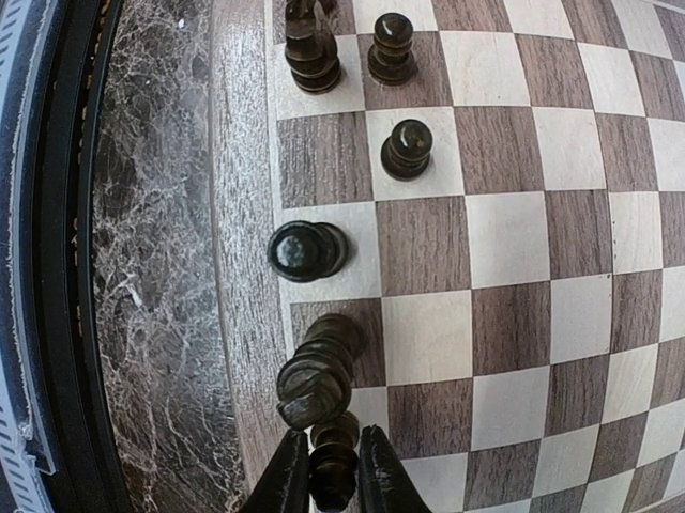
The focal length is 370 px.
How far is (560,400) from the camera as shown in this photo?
11.1 cm

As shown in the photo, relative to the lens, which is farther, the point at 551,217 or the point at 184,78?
the point at 184,78

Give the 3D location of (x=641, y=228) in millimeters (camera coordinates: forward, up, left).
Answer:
(105, 11, -118)

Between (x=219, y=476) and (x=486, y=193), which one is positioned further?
(x=219, y=476)

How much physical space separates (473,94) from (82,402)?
0.229 m

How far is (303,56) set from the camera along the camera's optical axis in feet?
0.291

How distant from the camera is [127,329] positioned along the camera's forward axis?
0.492ft

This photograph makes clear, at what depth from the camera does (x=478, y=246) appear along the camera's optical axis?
0.370 feet

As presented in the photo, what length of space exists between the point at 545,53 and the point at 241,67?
11.3cm

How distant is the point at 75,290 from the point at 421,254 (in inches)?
6.42

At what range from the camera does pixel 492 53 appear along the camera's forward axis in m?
0.109

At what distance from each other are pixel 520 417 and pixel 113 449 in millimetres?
195

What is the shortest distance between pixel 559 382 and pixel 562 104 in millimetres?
101

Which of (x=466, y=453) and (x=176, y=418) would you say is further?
(x=176, y=418)

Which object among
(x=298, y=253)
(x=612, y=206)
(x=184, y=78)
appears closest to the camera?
(x=298, y=253)

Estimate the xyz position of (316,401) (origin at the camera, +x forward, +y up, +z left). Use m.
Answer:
(0.064, -0.027, 0.003)

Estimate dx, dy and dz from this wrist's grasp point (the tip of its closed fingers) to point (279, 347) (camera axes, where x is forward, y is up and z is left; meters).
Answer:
(0.026, 0.022, 0.018)

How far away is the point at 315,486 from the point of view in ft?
0.213

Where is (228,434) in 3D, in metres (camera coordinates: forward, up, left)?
(0.148, -0.080, 0.047)

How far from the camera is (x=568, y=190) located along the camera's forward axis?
0.356 ft

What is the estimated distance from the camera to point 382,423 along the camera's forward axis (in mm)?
118

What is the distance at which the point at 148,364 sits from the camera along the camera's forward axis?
15.0 cm

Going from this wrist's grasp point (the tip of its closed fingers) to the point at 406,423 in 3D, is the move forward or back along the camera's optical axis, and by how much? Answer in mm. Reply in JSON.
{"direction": "forward", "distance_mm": 23}

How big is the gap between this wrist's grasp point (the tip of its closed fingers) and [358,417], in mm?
26

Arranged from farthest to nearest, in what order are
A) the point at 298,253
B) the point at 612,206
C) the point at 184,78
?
1. the point at 184,78
2. the point at 612,206
3. the point at 298,253

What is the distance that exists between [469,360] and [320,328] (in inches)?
2.04

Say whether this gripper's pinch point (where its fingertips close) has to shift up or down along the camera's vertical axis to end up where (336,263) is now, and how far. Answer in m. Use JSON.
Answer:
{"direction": "up", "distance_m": 0.050}
